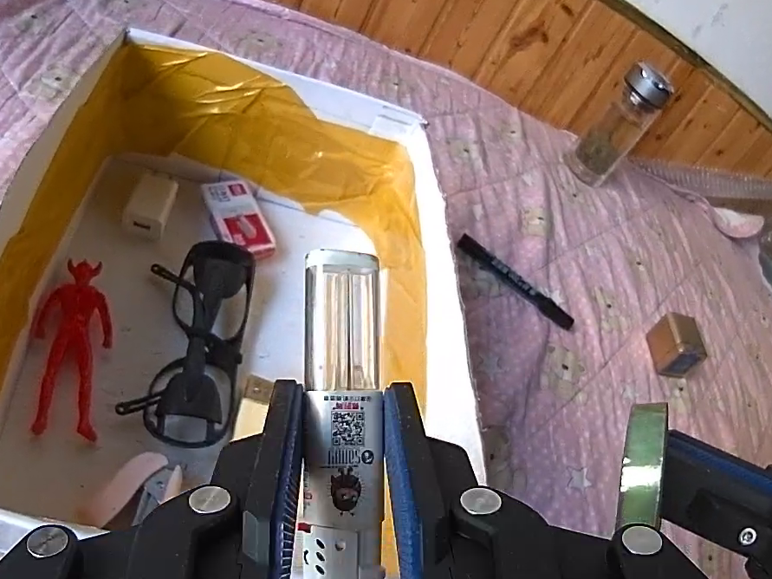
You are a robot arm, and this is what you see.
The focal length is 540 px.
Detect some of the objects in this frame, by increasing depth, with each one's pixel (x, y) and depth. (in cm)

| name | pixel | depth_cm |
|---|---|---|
| black sunglasses | [191, 402] | 27.5 |
| red toy figure | [78, 301] | 29.9 |
| white power adapter | [145, 214] | 35.4 |
| red and white box | [237, 218] | 38.9 |
| small wooden cube | [676, 344] | 46.5 |
| black marker pen | [465, 244] | 48.3 |
| glass jar | [644, 91] | 58.9 |

